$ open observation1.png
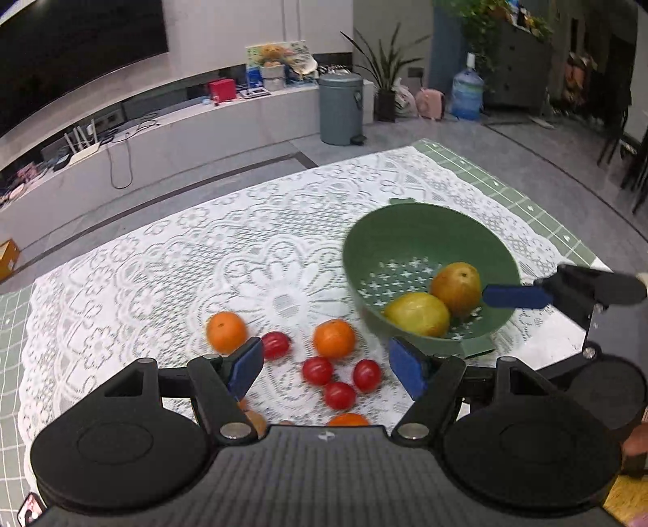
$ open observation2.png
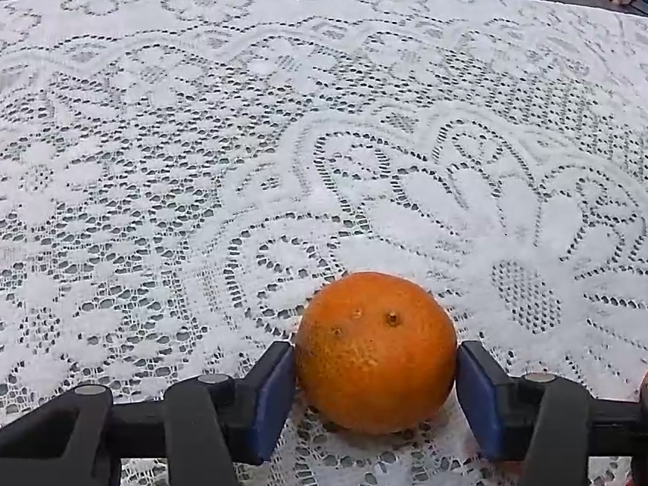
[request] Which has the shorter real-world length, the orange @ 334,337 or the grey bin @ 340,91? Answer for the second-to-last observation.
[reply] The orange
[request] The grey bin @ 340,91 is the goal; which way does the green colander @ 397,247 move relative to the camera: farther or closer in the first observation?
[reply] Farther
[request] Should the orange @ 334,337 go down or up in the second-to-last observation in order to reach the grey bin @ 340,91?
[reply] Up
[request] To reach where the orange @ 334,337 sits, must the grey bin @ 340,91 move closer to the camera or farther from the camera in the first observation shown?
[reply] Closer
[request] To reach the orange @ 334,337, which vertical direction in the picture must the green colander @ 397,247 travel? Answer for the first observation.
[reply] Down
